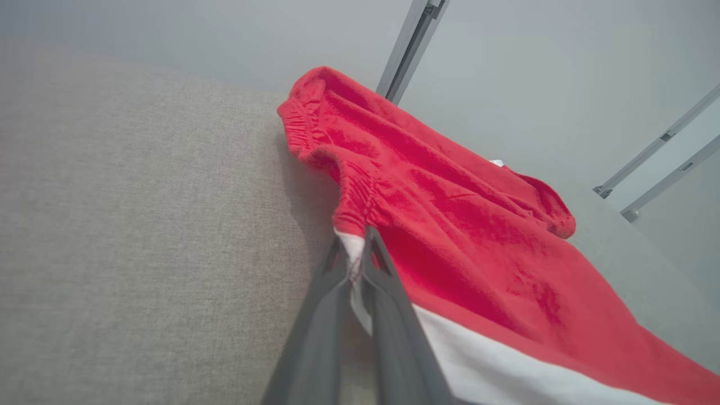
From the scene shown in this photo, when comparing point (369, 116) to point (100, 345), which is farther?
point (369, 116)

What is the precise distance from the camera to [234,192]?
0.531 feet

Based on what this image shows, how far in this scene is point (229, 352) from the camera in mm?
107

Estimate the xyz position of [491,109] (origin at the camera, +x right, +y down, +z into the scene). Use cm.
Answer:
(34.3, -27.9, 71.4)

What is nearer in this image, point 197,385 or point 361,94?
point 197,385

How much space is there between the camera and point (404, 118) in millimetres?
245

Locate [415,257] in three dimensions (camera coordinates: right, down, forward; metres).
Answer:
(0.028, 0.022, 0.142)

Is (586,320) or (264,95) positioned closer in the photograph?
(586,320)

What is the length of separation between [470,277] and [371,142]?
12.3cm

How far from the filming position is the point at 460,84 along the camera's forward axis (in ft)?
2.109

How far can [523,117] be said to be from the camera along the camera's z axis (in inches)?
29.63

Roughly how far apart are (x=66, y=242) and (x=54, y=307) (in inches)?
1.16

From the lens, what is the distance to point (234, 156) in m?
0.184

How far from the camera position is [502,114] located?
733 millimetres

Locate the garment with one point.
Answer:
(449, 236)

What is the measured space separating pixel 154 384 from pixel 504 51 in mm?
777

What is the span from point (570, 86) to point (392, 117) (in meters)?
0.748

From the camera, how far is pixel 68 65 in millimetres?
193
